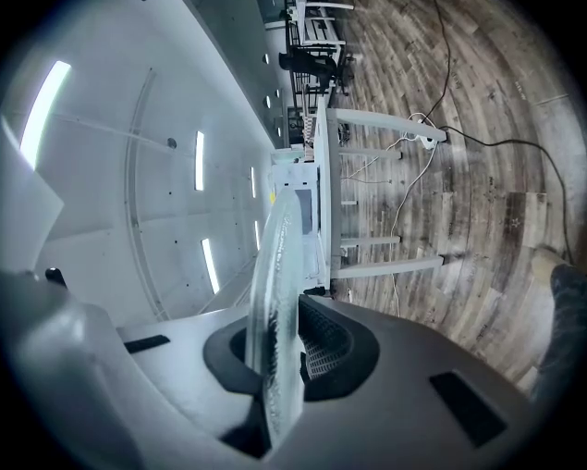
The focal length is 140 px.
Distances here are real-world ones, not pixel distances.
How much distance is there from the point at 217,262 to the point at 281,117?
603.1cm

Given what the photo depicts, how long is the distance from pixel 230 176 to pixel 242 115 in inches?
88.52

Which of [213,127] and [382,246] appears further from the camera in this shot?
[213,127]

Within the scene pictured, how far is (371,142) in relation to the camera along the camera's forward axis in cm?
134.4

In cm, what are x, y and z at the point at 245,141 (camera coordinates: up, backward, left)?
(336.2, -429.5, 173.7)

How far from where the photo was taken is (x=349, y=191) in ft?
7.605

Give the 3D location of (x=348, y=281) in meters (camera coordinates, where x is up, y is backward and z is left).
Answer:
(-0.952, -2.654, -1.120)

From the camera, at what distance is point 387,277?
125.7 cm

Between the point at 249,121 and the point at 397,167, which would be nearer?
the point at 397,167

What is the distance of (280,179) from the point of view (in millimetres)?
707

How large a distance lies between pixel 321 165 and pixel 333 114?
0.794ft

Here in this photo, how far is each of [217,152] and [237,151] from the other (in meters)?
1.201

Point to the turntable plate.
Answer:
[275, 313]

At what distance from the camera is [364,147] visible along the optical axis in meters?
1.536

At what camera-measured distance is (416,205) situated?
0.825 m

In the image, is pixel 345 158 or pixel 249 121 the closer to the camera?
pixel 345 158

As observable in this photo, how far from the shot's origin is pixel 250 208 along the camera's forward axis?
6.085 meters

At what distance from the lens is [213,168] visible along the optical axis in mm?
3676
